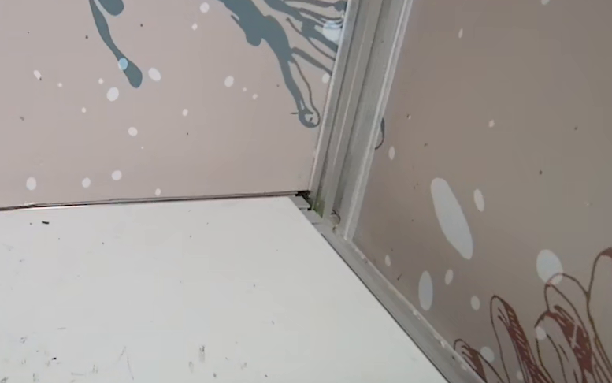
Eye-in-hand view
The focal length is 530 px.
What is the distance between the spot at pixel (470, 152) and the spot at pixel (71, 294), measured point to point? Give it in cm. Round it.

29

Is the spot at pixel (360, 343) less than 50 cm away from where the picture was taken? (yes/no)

Yes

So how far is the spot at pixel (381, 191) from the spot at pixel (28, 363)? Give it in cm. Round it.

35

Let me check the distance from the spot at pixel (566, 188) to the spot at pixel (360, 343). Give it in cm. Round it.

14

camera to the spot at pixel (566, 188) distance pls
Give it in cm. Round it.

35

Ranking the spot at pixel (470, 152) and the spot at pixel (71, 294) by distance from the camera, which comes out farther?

spot at pixel (470, 152)

